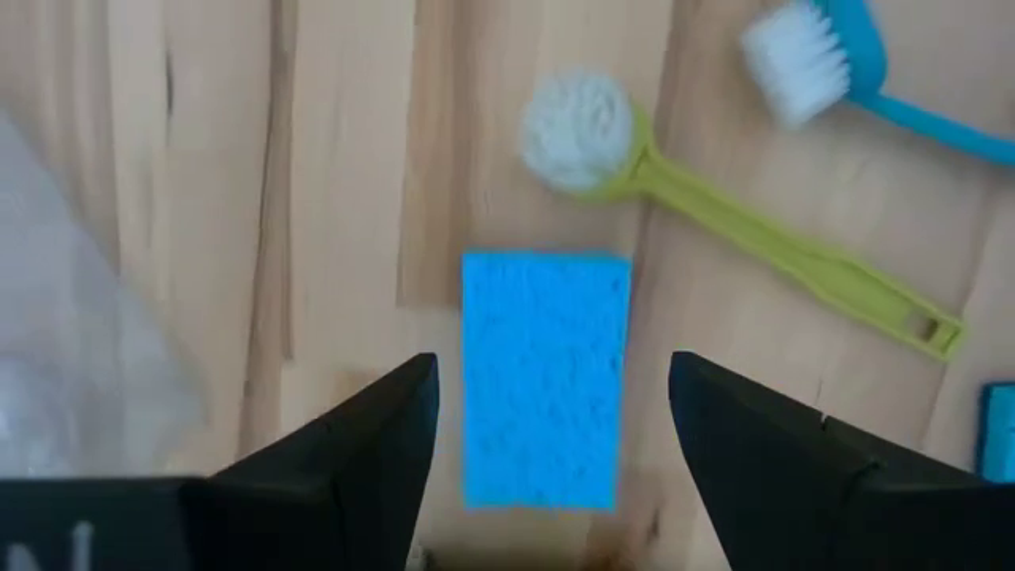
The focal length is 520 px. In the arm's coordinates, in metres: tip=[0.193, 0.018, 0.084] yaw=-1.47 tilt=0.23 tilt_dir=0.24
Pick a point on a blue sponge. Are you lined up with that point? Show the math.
Blue sponge: pixel (544, 300)
Where the gripper would land: (546, 314)
Offset right in the picture ≈ 0.000 m
Offset up in the picture ≈ 0.005 m
Picture right, in the arm's axes = (cos(yaw), sin(yaw)) = (cos(-1.47), sin(-1.47)) = (0.101, -0.995)
Picture up, in the arm's axes = (-sin(yaw), cos(yaw)) = (0.995, 0.101)
Move = offset right · picture right + offset up · picture up = 0.000 · (0.101, -0.995) + 0.005 · (0.995, 0.101) = (0.005, 0.001) m
Goal = tip + move = (0.193, 0.018) + (0.005, 0.001) = (0.198, 0.019) m
Distance to move = √(0.005² + 0.001²) = 0.005 m
Lined up (within 0.02 m)? 0.005 < 0.02, so yes
